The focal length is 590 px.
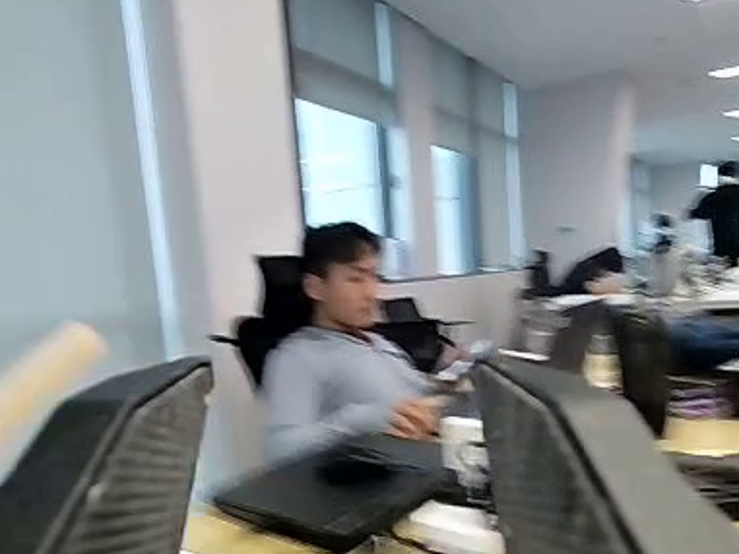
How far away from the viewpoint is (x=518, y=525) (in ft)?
0.26

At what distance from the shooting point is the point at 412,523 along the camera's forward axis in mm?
660

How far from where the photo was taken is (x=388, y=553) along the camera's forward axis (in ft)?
1.97

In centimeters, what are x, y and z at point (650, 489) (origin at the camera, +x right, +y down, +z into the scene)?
(2.8, 2.2, 5.9)

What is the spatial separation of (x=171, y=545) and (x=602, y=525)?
57 millimetres

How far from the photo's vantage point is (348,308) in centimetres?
136.3

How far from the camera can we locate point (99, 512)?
0.199 feet

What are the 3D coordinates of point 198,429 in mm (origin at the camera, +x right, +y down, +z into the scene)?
(-27, 24, 90)

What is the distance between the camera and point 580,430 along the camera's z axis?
0.07 m

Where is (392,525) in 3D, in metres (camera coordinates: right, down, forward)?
(0.027, 0.289, 0.659)

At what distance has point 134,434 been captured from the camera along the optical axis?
0.07 meters

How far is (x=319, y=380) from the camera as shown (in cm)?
124.7

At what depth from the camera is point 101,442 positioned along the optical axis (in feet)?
0.21
